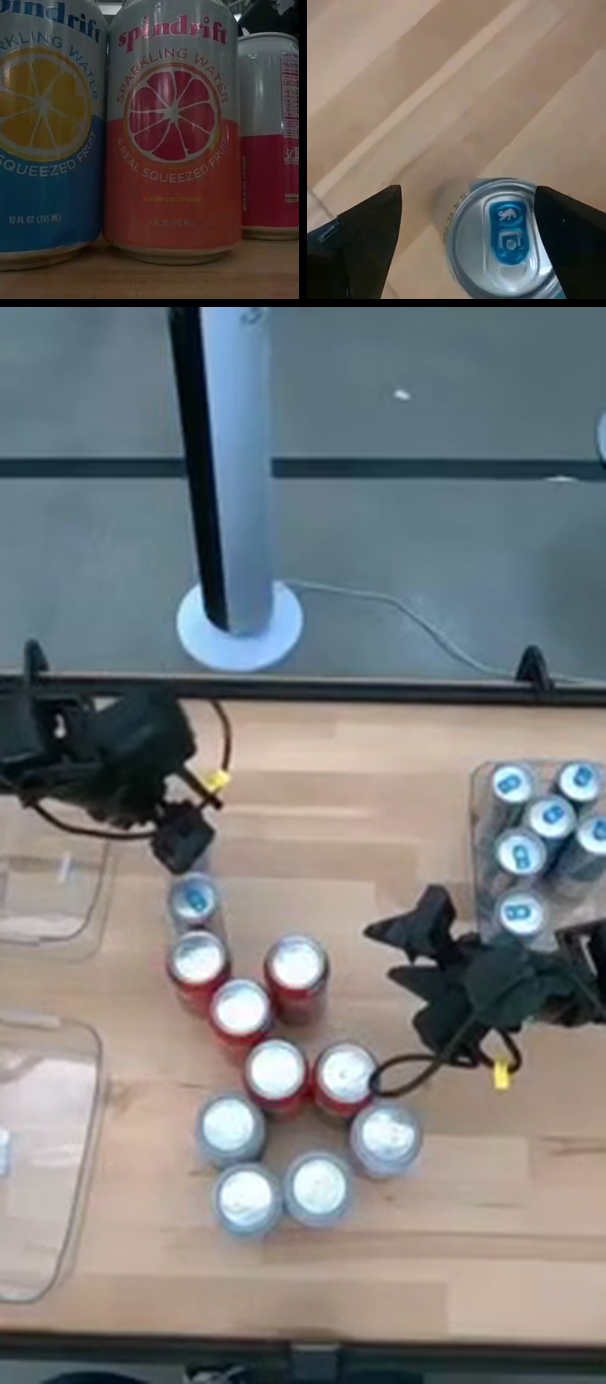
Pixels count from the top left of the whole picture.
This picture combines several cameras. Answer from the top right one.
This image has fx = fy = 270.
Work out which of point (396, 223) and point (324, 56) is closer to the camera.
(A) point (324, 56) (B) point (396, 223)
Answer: B
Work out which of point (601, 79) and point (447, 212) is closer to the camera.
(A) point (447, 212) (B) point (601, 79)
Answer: A
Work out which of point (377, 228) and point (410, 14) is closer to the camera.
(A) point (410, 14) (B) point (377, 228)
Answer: B
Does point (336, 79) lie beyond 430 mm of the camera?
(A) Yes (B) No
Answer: B
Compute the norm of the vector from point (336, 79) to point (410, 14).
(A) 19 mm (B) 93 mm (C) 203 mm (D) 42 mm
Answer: B
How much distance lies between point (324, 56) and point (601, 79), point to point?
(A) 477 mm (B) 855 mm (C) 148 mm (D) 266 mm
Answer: D
